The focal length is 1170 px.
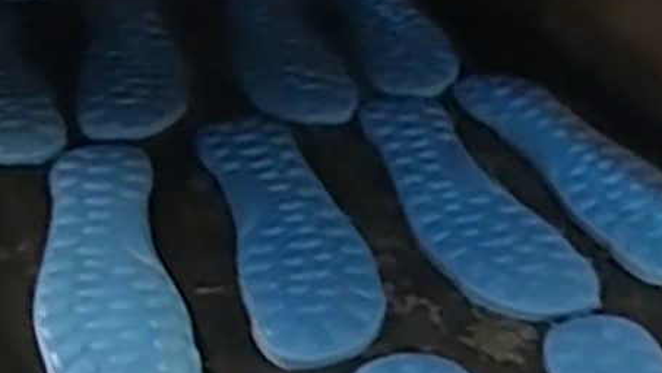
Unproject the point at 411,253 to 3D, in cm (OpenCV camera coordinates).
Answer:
(4.9, 4.1, 71.2)

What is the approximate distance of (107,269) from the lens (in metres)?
0.670

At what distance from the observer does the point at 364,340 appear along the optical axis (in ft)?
2.089

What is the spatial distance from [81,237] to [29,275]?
37 millimetres

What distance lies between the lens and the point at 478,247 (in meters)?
0.703

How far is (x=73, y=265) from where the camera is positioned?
2.213 feet

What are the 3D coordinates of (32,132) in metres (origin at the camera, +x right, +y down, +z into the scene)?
(-0.200, -0.036, 0.786)

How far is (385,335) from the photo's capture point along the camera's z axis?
63.6 cm

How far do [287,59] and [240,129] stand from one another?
11.2 centimetres

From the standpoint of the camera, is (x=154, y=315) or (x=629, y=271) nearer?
(x=154, y=315)

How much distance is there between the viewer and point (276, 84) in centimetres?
87.7

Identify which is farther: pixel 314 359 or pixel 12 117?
pixel 12 117

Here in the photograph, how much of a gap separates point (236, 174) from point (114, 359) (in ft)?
0.616

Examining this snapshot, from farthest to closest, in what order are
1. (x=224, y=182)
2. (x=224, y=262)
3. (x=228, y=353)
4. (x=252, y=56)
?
(x=252, y=56) → (x=224, y=182) → (x=224, y=262) → (x=228, y=353)

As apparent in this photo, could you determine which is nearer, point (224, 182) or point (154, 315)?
point (154, 315)

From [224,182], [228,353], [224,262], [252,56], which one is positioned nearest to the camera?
[228,353]

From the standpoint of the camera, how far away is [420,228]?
726mm

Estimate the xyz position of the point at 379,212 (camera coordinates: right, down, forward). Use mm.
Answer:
(31, 17, 754)

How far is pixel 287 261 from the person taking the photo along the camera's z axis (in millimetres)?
688

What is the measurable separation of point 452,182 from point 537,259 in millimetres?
93

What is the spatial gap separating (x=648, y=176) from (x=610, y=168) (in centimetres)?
2.6

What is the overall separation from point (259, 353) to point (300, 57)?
341 mm

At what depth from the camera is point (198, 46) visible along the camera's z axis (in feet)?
3.017
